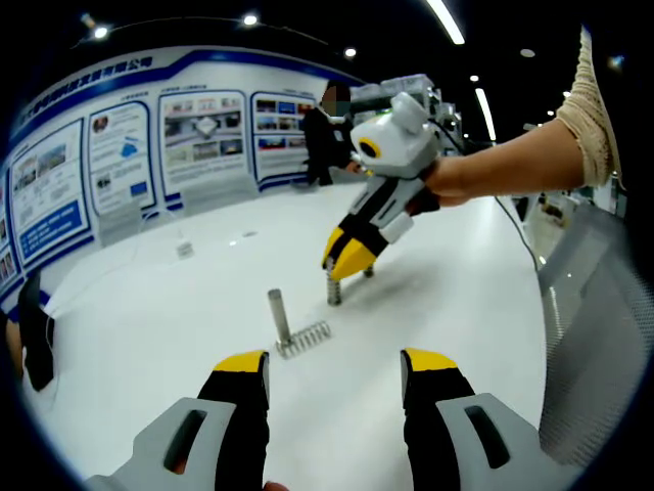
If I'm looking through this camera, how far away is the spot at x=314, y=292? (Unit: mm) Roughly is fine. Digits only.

273

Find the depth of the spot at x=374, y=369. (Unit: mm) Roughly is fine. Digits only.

159

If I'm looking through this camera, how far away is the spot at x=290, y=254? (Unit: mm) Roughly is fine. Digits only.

386

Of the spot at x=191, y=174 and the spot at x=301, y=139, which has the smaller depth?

spot at x=191, y=174

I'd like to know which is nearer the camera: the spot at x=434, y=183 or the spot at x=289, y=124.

spot at x=434, y=183

